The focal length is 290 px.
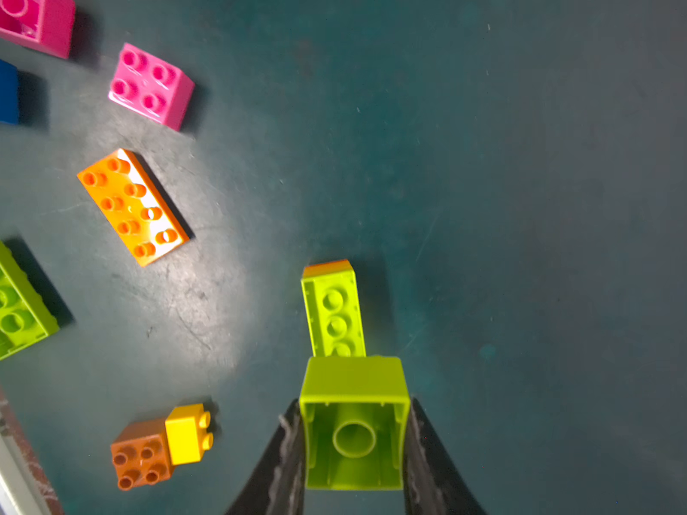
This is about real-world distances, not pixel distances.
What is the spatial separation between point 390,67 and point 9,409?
34.9 cm

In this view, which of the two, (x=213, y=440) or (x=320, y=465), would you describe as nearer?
(x=320, y=465)

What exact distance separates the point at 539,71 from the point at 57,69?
333 millimetres

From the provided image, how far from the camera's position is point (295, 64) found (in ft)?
0.65

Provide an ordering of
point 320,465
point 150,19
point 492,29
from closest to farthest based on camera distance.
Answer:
point 320,465 → point 150,19 → point 492,29

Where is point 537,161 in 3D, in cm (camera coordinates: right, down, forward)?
(15.4, -7.1, 22.5)

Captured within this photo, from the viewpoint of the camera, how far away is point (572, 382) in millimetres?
255

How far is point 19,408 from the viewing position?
209mm

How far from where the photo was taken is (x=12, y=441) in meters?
0.21

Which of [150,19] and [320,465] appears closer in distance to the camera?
[320,465]

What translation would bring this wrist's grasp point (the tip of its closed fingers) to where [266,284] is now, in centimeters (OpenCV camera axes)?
(-5.8, -3.0, 11.8)

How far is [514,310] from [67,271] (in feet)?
1.09

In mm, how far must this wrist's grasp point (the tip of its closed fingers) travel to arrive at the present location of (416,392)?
163

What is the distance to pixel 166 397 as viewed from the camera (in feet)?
0.71

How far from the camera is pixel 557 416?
25.8cm

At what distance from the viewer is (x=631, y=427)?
0.882 ft

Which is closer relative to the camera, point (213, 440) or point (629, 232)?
point (213, 440)

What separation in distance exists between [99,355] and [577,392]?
38.7cm

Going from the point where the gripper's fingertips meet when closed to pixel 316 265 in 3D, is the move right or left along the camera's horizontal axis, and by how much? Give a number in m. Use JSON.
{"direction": "left", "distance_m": 0.022}

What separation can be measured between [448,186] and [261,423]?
0.22 metres

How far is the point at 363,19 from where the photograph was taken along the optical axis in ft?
0.65

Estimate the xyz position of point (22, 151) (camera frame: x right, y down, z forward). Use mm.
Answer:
(-205, -63, 188)

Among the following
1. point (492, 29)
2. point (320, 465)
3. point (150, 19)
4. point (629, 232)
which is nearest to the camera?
point (320, 465)

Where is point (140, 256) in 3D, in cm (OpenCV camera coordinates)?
(-13.1, -0.1, 19.0)

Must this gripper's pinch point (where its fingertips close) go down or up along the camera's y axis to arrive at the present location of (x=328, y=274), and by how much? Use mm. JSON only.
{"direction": "up", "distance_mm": 39}

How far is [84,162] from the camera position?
0.19 m

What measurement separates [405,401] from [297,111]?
18.4 centimetres
